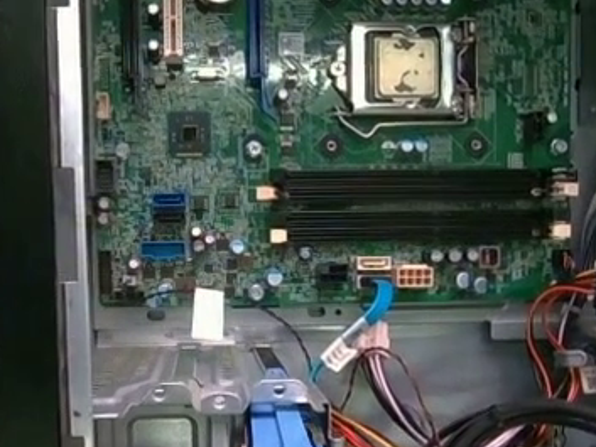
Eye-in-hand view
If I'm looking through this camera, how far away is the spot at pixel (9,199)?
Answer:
175 mm.
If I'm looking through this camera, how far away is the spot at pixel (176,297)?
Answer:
332 mm.
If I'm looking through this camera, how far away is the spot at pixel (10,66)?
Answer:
177 mm.
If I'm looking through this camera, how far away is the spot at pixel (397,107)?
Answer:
346 mm.
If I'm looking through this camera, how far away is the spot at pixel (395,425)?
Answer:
347 mm.
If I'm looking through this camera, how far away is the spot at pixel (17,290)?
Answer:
174 mm.
